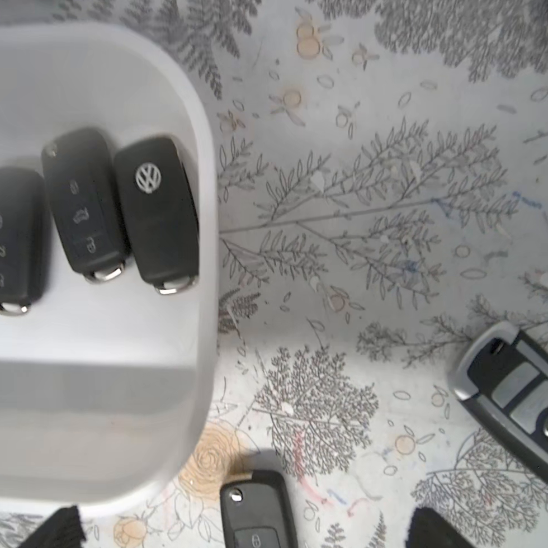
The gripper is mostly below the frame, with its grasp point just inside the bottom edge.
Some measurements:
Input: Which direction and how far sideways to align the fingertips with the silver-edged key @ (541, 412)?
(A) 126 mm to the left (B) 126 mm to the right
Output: B
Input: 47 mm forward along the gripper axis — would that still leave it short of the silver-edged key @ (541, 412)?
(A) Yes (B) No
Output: A
